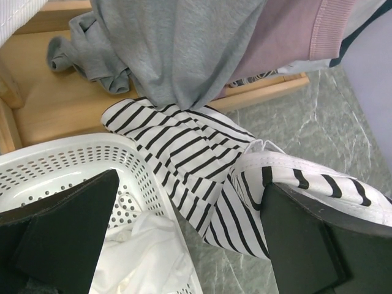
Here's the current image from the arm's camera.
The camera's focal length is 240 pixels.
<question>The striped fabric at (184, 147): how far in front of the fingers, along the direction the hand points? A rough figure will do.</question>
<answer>Approx. 15 centimetres.</answer>
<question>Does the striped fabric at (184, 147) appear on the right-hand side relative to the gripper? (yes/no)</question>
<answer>No.</answer>
